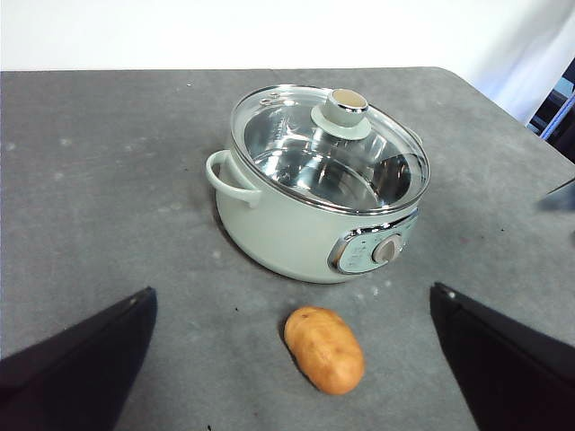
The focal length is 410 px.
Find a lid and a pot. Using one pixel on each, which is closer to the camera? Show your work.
Lid: at (320, 144), depth: about 44.9 cm
Pot: at (320, 184), depth: about 56.0 cm
Comparison: 44.9 < 56.0
Closer: lid
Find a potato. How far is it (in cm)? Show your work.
Pixel: (324, 346)
Opposite edges: (302, 307), (348, 390)
Span in pixels = sqrt((348 - 302)^2 + (390 - 307)^2) = 95 px
Physical span: about 9.1 cm
Depth = focal length * physical span / span in pixels = 410 * 9.1 / 95 = 39.3 cm
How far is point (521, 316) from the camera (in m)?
0.541
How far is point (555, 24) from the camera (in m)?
1.285
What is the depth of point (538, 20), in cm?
122.5
